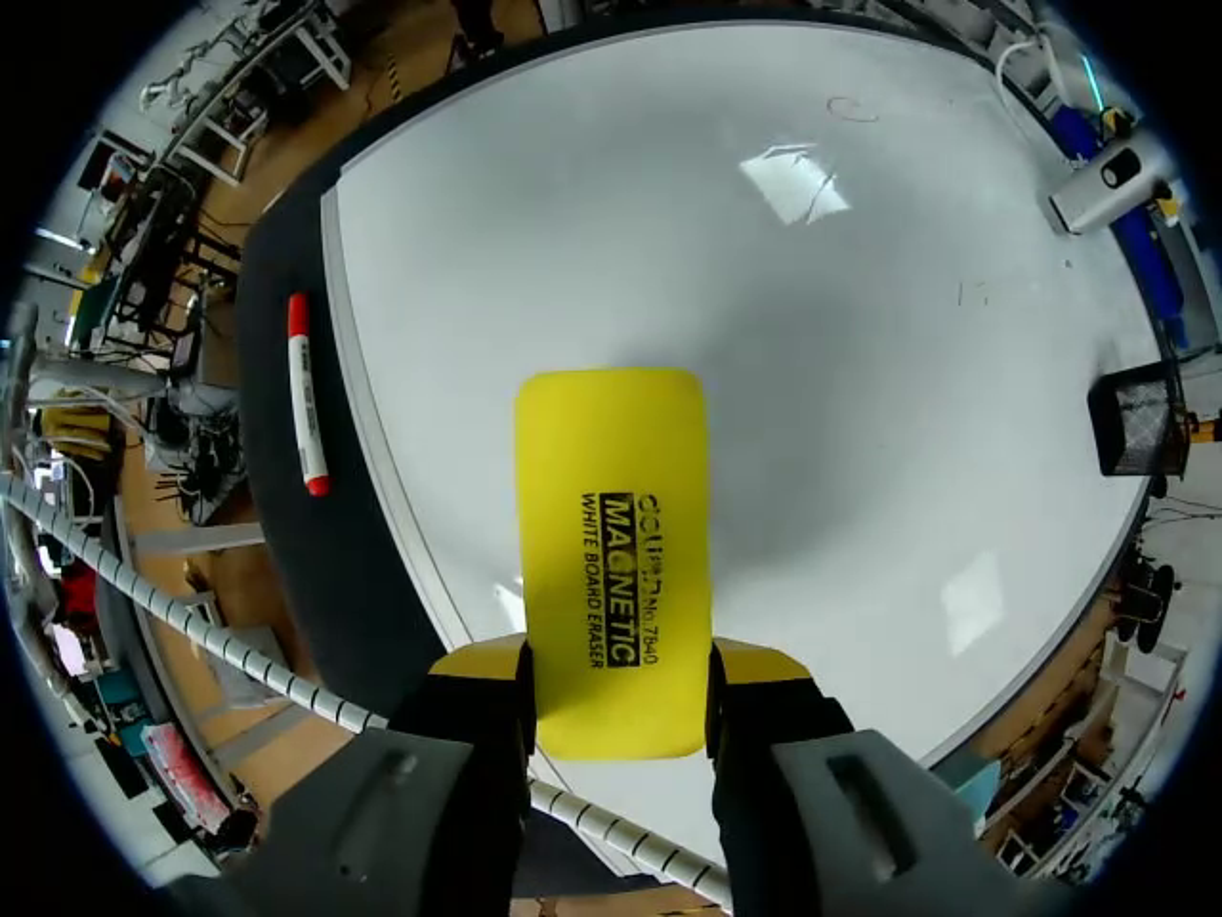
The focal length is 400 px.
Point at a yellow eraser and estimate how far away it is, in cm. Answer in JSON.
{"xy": [613, 440], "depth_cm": 9.3}
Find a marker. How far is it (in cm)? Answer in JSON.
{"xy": [298, 306], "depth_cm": 19.2}
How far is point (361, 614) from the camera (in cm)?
18.9
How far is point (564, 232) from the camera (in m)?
0.180
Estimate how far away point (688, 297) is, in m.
0.173
